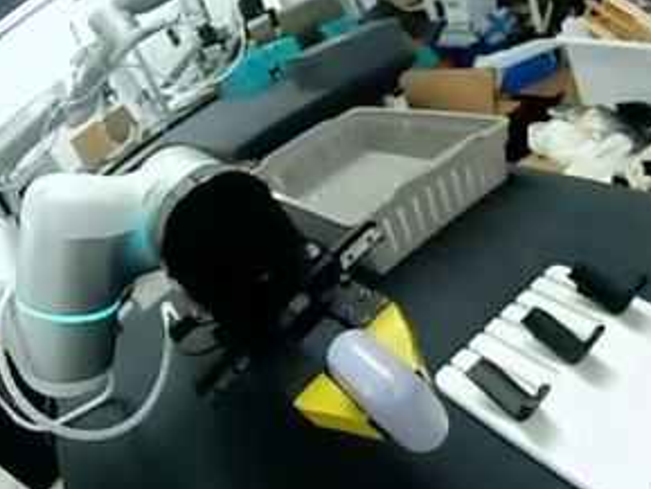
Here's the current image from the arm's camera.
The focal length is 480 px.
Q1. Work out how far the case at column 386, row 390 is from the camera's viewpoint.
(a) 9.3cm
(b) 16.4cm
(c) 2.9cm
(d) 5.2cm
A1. b

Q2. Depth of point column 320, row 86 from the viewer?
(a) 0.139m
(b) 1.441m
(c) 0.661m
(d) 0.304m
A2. b

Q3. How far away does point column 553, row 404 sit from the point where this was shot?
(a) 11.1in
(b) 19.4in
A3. a

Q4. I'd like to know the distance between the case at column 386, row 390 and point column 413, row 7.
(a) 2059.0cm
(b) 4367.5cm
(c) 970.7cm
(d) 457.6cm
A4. d

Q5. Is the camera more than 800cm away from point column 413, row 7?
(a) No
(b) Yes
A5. a

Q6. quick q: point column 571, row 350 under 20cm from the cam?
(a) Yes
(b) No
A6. b

